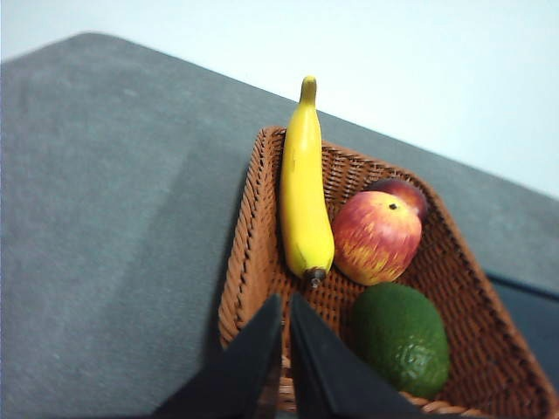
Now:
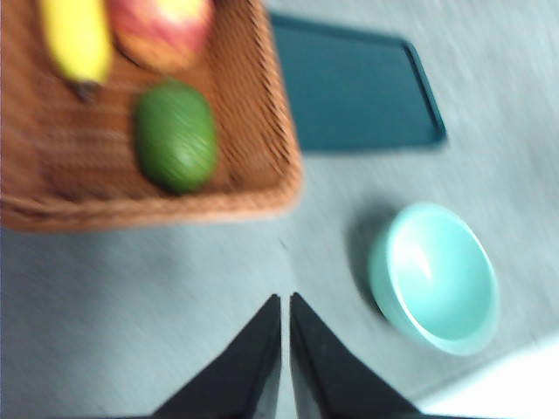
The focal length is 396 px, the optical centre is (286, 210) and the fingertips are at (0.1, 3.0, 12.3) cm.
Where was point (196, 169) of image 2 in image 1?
[432, 375]
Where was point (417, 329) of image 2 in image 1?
out of view
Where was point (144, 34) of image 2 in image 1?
[367, 242]
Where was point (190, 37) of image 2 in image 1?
[406, 250]
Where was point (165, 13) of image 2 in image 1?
[389, 225]
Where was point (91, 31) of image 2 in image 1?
[326, 234]
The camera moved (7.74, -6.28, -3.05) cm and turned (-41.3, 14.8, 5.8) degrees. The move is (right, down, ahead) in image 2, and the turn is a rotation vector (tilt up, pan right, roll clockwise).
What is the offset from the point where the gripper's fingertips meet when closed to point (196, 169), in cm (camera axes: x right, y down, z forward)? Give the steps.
Match in image 1: (432, 375)
Lens distortion: small
With the camera's turn undone = (432, 375) rotated by (41.3, -14.8, -5.8) degrees = (319, 64)
Parallax in x = 319 − 196 = 123 px
Pixels from centre = 319 − 286 = 33 px
Depth = (focal length × move right − pixels from centre × move ahead) / parallax = (396 × 7.74 − 33 × (-3.05)) / 123 = (3065.04 − (-100.65)) / 123 = 3165.69 / 123 = 25.7 cm
Right of the camera = (x − centre x) × depth / focal length = (196 − 286) × 25.7 / 396 = -5.8 cm
Down from the camera = (y − centre y) × depth / focal length = (169 − 210) × 25.7 / 396 = -2.7 cm
Offset = (right, down, depth) − fingertips = (-5.8, -2.7, 25.7) − (0.1, 3.0, 12.3) = (-5.9, -5.7, 13.4) cm
Between the fingers? no
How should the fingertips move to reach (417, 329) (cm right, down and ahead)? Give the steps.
Match in image 1: out of view, so can't triangulate
Estimated depth ≈ 28.9 cm
Right of the camera = (x − centre x) × depth / focal length = (417 − 286) × 28.9 / 396 = 9.6 cm
Down from the camera = (y − centre y) × depth / focal length = (329 − 210) × 28.9 / 396 = 8.7 cm
Offset = (right, down, depth) − fingertips = (9.6, 8.7, 28.9) − (0.1, 3.0, 12.3) = (9.5, 5.7, 16.6) cm
Between the fingers? no
